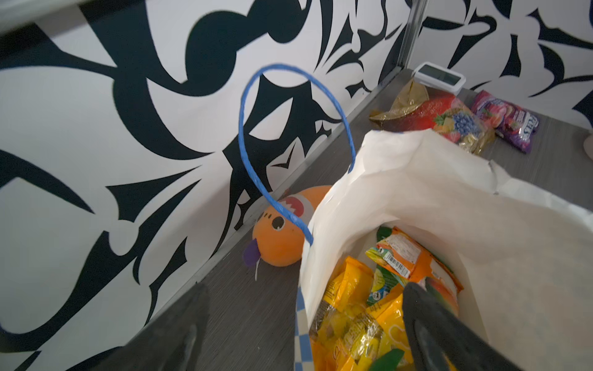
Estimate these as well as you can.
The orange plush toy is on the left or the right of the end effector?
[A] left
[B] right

A

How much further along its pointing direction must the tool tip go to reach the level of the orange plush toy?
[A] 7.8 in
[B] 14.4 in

A

